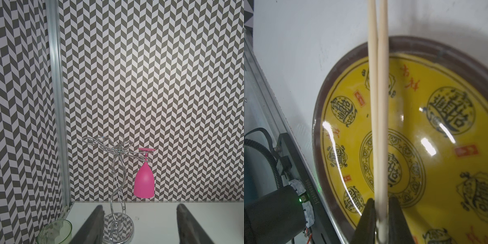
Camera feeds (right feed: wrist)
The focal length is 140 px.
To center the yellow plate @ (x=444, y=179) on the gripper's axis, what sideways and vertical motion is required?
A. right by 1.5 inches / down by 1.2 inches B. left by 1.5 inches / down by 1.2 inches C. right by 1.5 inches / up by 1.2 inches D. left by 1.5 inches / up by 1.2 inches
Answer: C
